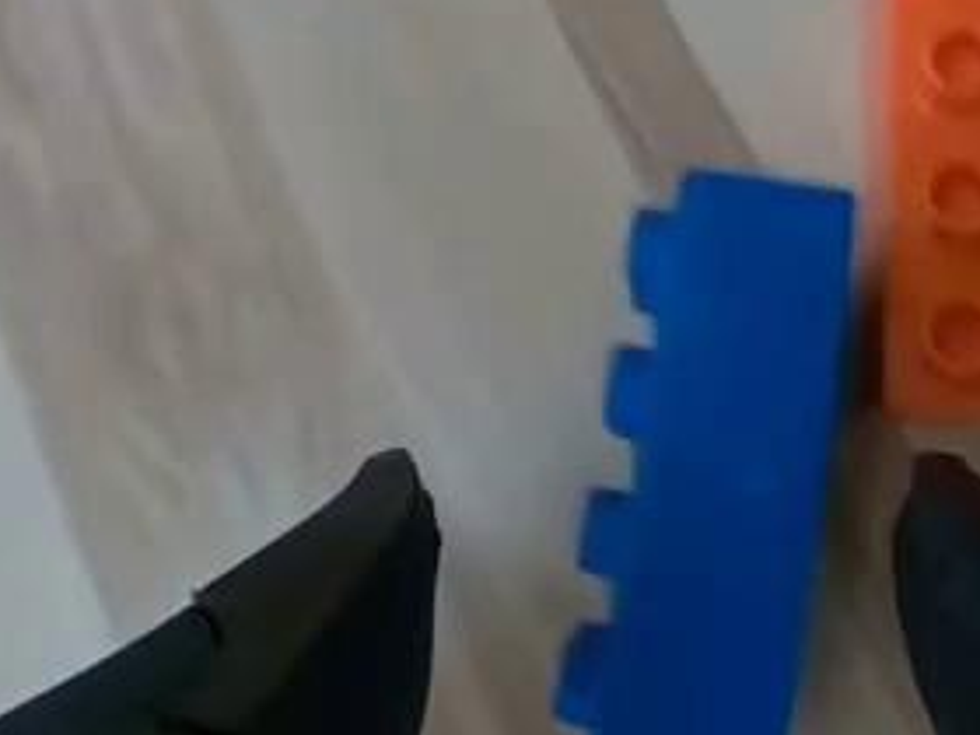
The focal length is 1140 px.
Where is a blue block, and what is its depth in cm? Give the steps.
Position in the image: (698, 540)
Endpoints: (635, 473), (822, 501)
Apparent span = sqrt((822 - 635)^2 + (501 - 473)^2) = 189 px
Real span: about 1.9 cm
Distance = focal length * real span / apparent span = 1140 * 1.9 / 189 = 11.5 cm
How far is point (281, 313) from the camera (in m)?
0.157
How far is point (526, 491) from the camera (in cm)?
15.0
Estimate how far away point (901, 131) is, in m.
0.133
